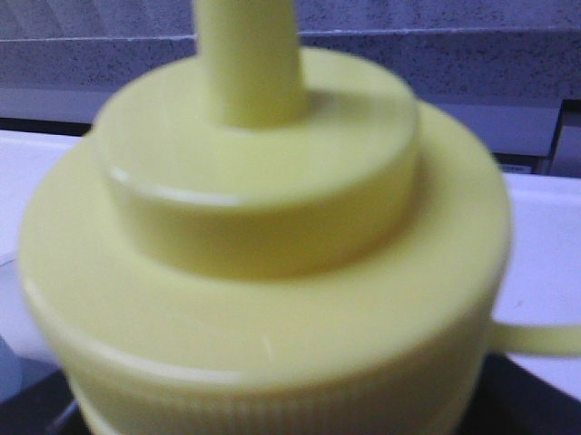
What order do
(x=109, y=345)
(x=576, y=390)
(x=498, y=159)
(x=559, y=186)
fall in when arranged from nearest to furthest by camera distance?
(x=109, y=345)
(x=576, y=390)
(x=559, y=186)
(x=498, y=159)

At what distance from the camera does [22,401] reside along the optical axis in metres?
0.063

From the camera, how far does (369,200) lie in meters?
0.054

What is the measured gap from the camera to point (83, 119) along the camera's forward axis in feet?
1.369

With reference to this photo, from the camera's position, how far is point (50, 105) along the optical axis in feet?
1.349

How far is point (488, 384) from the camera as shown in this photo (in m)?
0.066

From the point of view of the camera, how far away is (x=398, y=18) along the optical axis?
0.264m

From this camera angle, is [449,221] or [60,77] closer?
[449,221]

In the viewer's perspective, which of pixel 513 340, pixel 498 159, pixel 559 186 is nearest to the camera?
pixel 513 340

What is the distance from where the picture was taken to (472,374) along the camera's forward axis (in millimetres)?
62

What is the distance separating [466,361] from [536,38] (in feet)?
0.743

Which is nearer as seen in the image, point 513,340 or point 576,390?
point 513,340

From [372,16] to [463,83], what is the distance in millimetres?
69

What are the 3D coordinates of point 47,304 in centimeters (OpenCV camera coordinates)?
(-2.8, 1.2, 5.3)

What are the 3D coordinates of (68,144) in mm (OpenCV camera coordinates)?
(-205, -58, 421)

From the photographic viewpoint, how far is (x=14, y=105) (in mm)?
441

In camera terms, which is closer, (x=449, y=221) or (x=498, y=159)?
(x=449, y=221)

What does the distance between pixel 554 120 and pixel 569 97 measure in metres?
0.029

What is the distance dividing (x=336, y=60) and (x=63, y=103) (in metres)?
0.395

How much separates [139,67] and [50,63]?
0.091 meters

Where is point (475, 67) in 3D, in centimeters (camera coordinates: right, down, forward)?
(10.3, -7.7, 24.9)

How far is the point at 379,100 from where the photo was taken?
65mm
